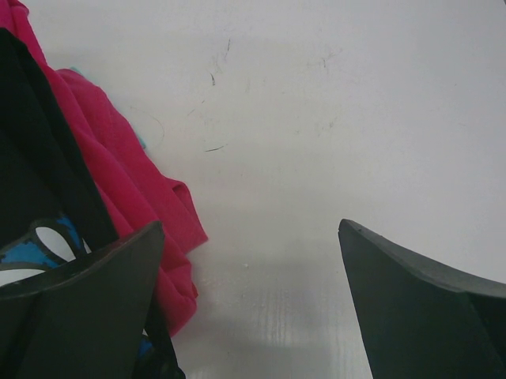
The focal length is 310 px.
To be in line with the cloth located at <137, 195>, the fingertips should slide 0.06 m to the left.
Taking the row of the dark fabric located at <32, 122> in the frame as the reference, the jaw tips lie below it.
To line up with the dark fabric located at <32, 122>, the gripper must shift left.
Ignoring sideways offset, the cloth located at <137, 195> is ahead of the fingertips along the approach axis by 0.02 m.
